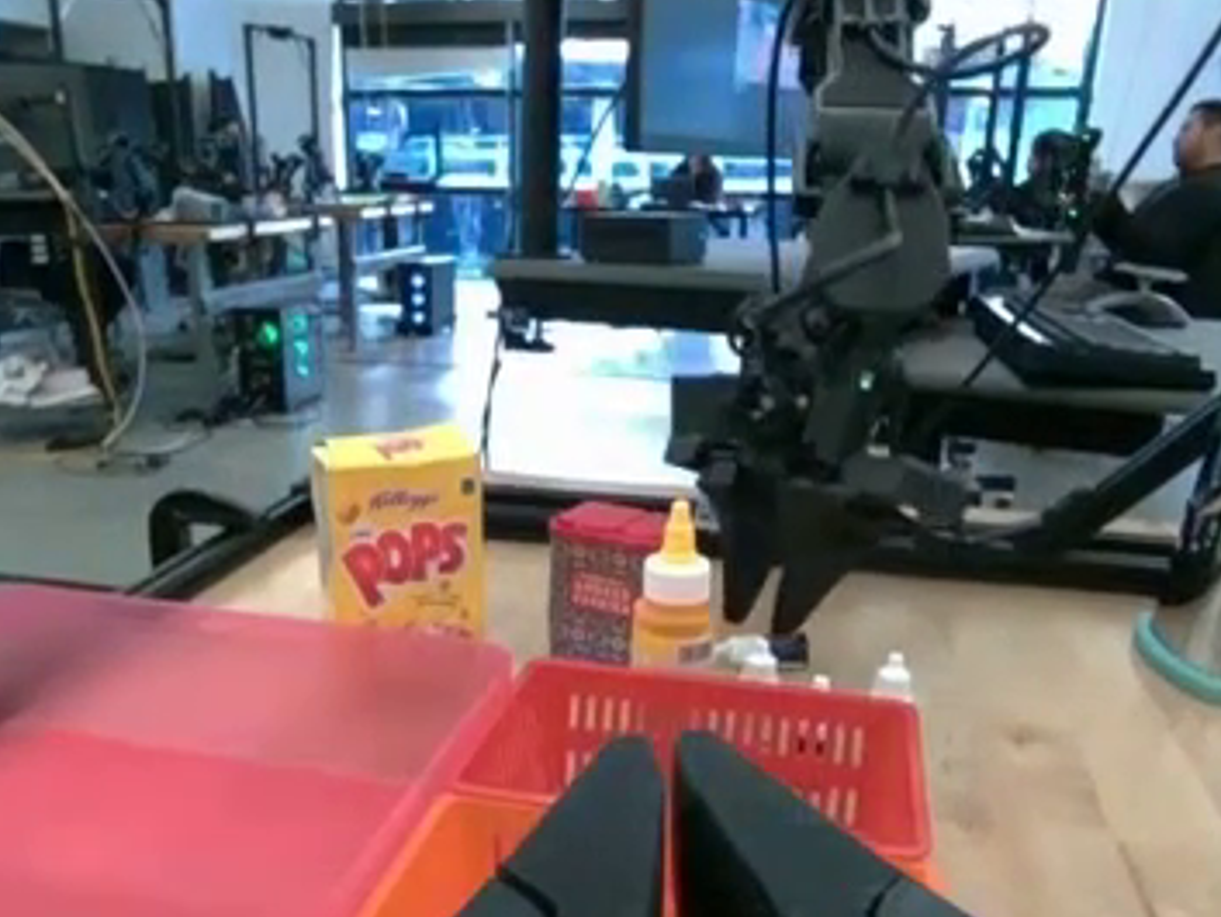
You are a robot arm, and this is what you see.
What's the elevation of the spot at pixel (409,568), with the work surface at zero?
~6.7 centimetres
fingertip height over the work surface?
~18.3 centimetres
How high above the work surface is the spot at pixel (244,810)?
~0.0 centimetres
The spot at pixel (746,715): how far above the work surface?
~4.5 centimetres
